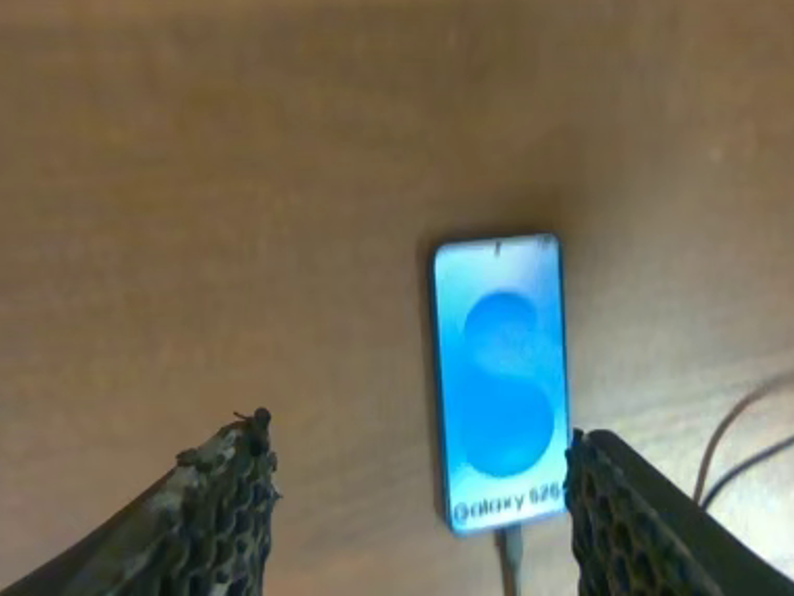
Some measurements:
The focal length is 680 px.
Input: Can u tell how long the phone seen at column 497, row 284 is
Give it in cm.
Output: 15.7
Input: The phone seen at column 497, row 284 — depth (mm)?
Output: 360
